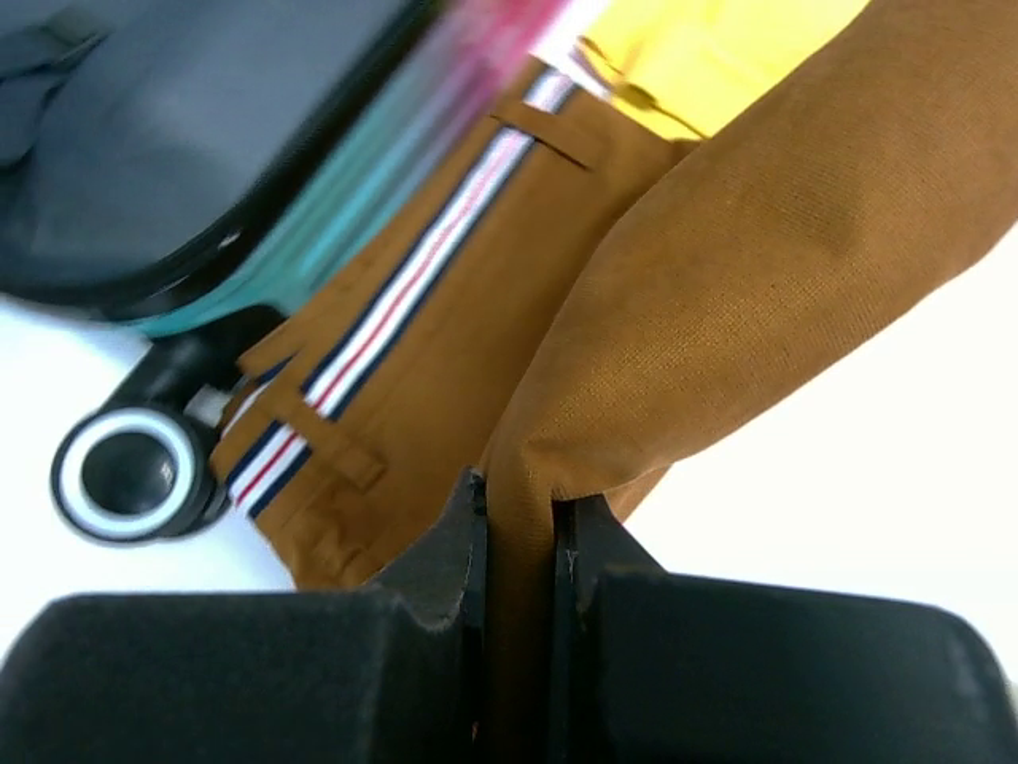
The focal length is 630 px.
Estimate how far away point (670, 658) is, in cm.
3.2
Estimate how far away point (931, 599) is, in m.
0.265
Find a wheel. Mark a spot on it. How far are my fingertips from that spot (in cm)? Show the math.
Where the fingertips would meet: at (508, 485), depth ≈ 14.9 cm
Wheel: at (132, 481), depth ≈ 23.1 cm
Forward = object depth - fingertip depth = 23.1 - 14.9 = 8.2 cm
Right of the fingertips ≈ -14.1 cm
Down from the fingertips ≈ 1.2 cm
Straight-line distance = √(forward² + right² + down²) = √(8.2² + (-14.1)² + 1.2²) = 16.4 cm
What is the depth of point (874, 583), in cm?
26.6
